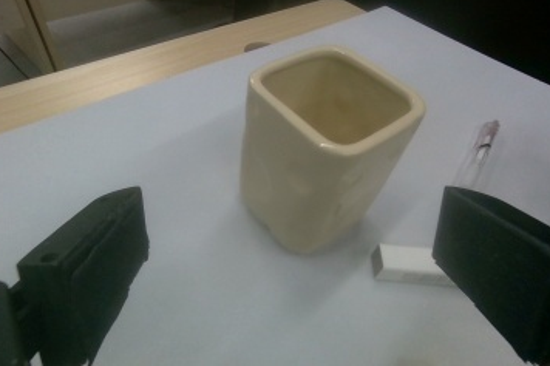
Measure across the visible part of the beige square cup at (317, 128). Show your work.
Real size ≈ 12.4 cm
Opposite edges: (262, 222), (360, 58)
Size in the image = √((360 - 262)² + (222 - 58)²) = 191 px
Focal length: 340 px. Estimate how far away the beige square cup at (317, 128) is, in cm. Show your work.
Depth = focal length × real size / size in the image = 340 × 12.4 / 191 = 22.1 cm
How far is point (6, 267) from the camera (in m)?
0.212
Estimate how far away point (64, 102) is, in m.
0.351
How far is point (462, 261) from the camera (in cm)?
8.2
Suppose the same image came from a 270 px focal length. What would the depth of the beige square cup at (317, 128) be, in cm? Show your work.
Depth = focal length × real size / size in the image = 270 × 12.4 / 191 = 17.5 cm
